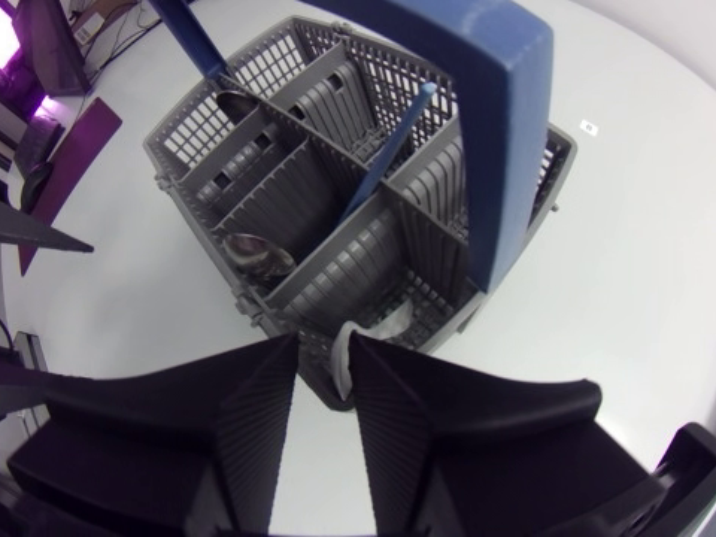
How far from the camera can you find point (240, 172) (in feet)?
0.653

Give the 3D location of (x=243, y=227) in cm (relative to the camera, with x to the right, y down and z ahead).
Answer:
(-6.0, -2.1, 17.1)

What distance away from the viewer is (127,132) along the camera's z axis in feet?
1.347

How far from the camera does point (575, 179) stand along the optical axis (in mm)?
234

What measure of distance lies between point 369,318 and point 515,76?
0.627 feet

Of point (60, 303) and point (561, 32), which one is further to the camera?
point (60, 303)

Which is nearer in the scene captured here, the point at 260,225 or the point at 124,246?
the point at 260,225

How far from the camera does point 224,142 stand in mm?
182

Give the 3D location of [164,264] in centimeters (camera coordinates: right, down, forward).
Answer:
(-19.2, -0.2, 30.1)

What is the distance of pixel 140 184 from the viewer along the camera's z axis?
0.353 meters

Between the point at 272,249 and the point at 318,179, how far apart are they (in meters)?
0.074

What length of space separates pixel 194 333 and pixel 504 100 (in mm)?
292

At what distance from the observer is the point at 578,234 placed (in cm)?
22.1

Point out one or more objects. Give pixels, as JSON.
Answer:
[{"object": "silver utensil", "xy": [340, 378]}]

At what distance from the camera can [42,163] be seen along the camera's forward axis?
450 mm

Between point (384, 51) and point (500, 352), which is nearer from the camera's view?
point (384, 51)

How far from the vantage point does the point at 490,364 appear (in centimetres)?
21.1

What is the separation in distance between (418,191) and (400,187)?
1.1 centimetres
